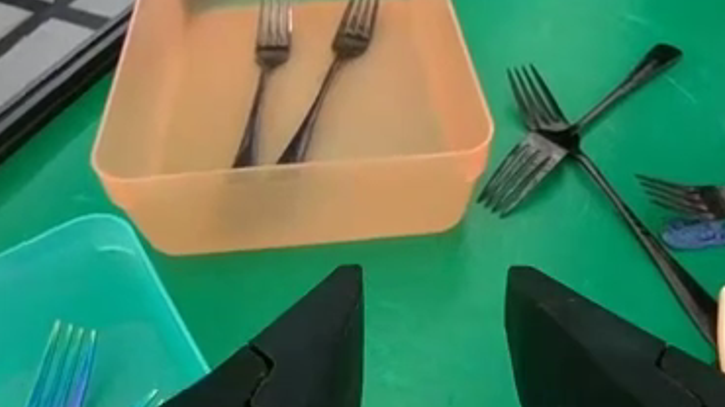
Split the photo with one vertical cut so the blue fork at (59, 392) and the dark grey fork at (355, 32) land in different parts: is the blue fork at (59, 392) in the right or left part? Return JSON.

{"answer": "left"}

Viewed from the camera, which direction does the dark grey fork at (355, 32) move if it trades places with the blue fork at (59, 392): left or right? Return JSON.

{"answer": "left"}

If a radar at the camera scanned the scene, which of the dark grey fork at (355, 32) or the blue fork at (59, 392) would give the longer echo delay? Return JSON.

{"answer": "the dark grey fork"}

